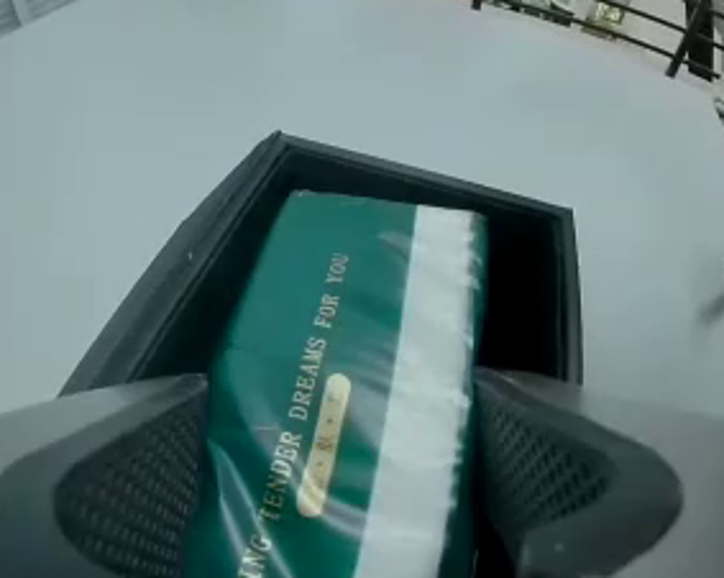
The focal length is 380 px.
Q1. The tissue pack at (x=328, y=441) and point (x=594, y=372): which of them is farther from the lens?
A1. point (x=594, y=372)

Q2. holder visible? (yes/no)
A2. yes

